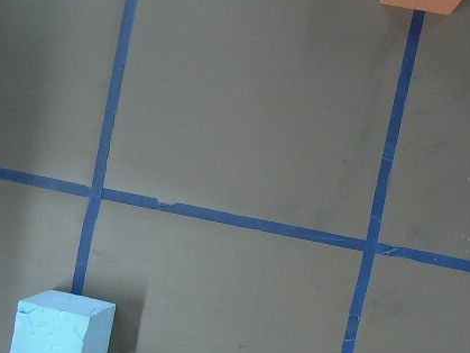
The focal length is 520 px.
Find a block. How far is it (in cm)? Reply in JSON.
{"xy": [61, 333], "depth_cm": 40.8}
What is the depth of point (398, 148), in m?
0.447
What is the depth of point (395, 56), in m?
0.441
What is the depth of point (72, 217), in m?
0.461
